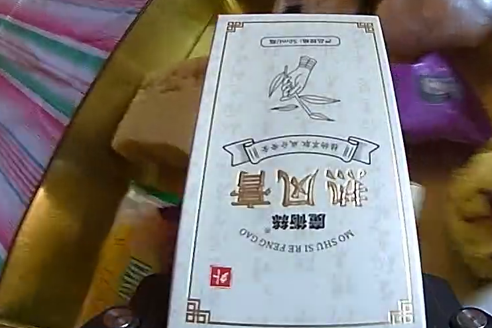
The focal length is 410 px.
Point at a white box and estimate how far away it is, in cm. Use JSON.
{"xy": [296, 265], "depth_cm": 7.8}
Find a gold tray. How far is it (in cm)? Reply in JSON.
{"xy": [42, 289], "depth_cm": 19.1}
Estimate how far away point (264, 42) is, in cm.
11.2
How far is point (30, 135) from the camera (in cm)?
29.9
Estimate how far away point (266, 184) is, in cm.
8.8
